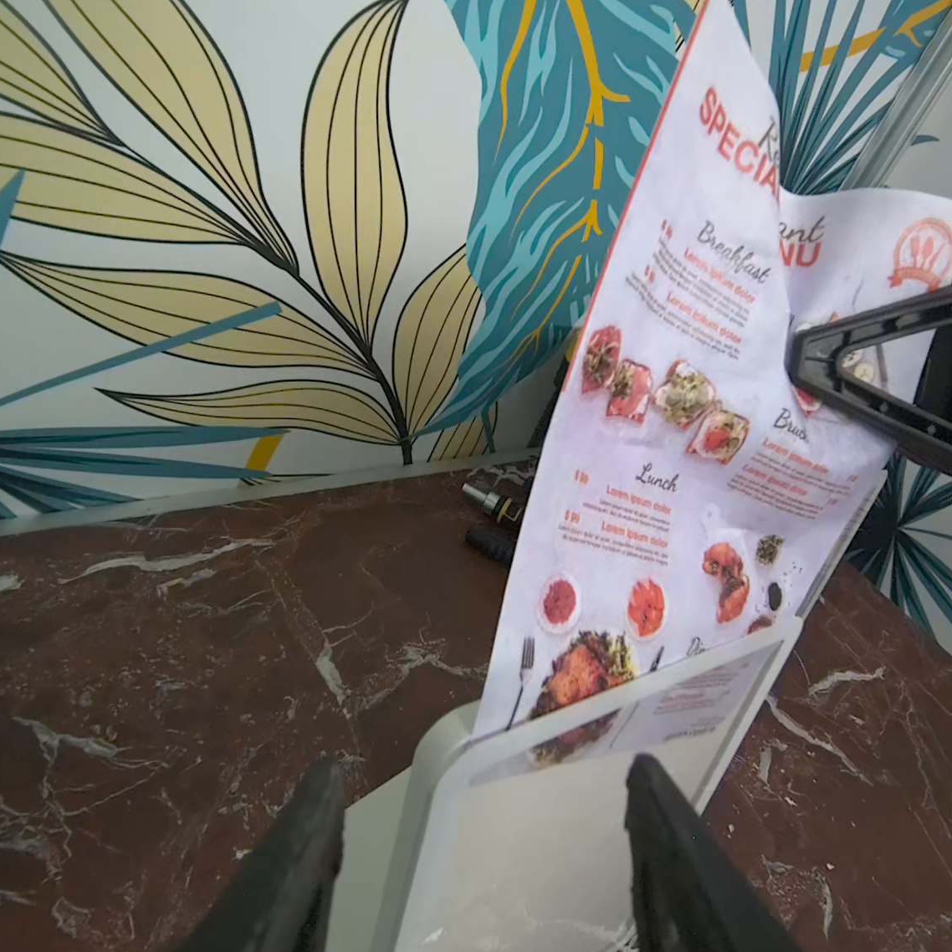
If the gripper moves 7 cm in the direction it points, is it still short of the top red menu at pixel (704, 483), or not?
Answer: Yep.
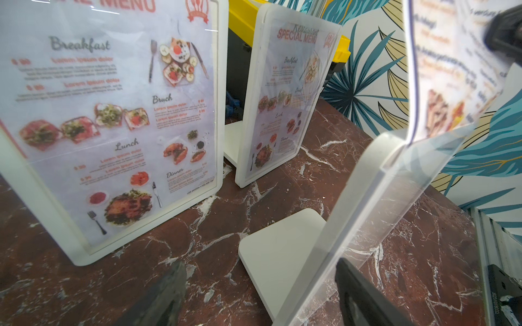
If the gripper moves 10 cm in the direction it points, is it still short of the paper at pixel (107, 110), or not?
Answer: Nope.
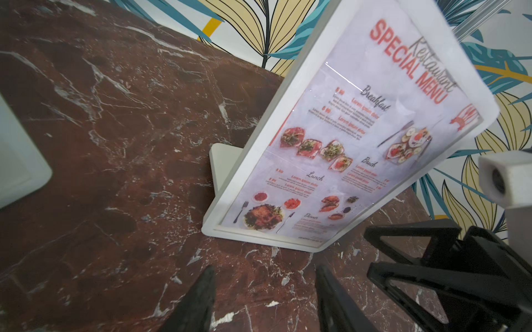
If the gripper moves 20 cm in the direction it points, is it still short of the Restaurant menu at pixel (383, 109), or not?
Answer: Nope.
